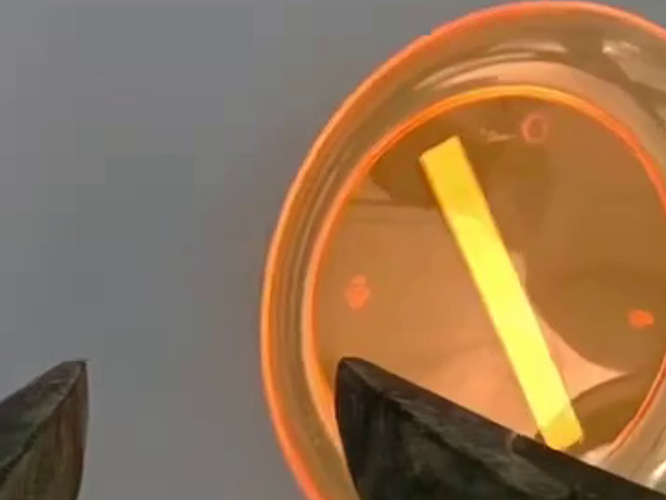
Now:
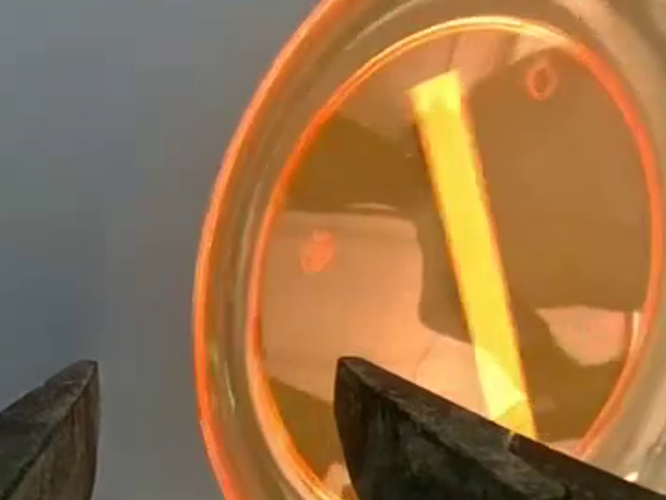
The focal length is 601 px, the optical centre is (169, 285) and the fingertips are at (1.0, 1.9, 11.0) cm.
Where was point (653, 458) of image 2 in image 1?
out of view
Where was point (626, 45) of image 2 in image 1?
[605, 93]
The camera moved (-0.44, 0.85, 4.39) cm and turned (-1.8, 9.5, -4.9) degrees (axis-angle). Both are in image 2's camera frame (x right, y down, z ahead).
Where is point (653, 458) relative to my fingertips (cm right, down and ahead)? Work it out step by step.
Same point in image 1: out of view, so can't triangulate
Estimated depth ≈ 16.2 cm
Right of the camera ≈ 13.3 cm
Down from the camera ≈ 4.7 cm
From the fingertips = (right, down, depth) − fingertips = (13.3, 4.7, 16.2) − (1.0, 1.9, 11.0) = (12.3, 2.8, 5.2) cm
Between the fingers? no
